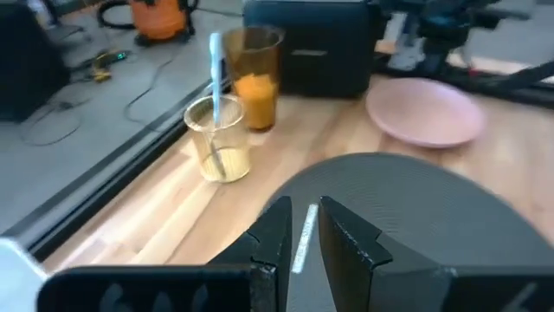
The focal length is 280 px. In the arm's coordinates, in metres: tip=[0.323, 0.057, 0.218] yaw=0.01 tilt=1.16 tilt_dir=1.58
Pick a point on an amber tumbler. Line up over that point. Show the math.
Amber tumbler: at (251, 42)
Where the gripper would land: below the image
Gap right in the image ≈ -0.056 m
Gap up in the image ≈ 0.377 m
Image right, in the arm's axes = (cos(yaw), sin(yaw)) = (cos(0.01), sin(0.01)) = (1.000, 0.010)
Image up, in the arm's axes = (-sin(yaw), cos(yaw)) = (-0.010, 1.000)
Move = gap right · image right + gap up · image up = -0.056 · (1.000, 0.010) + 0.377 · (-0.010, 1.000) = (-0.060, 0.376) m
Target = tip + move = (0.323, 0.057) + (-0.060, 0.376) = (0.263, 0.433) m
Length of the move = √((-0.060)² + 0.376²) = 0.381 m
Lined up to begin with (within 0.02 m)? 0.381 ≥ 0.02, so no
